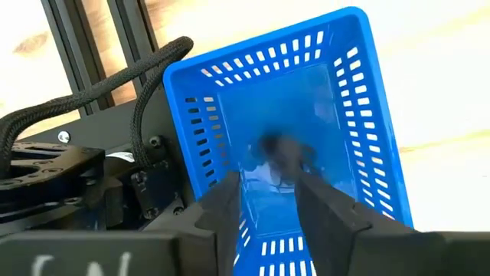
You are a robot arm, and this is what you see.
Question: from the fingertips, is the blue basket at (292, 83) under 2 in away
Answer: No

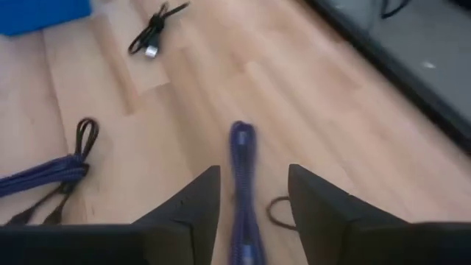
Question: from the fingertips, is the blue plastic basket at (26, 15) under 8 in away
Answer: No

